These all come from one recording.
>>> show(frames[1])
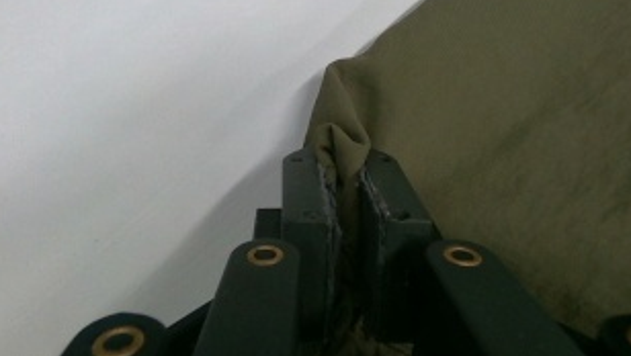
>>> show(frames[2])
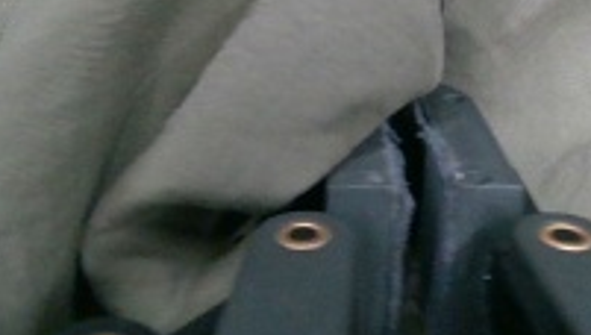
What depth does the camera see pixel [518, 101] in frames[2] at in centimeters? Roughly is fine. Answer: Maybe 12 cm.
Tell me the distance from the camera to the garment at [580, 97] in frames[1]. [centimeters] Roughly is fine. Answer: About 13 cm.
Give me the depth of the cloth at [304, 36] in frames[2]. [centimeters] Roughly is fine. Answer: Maybe 9 cm.
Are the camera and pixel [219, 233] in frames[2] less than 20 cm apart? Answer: Yep.
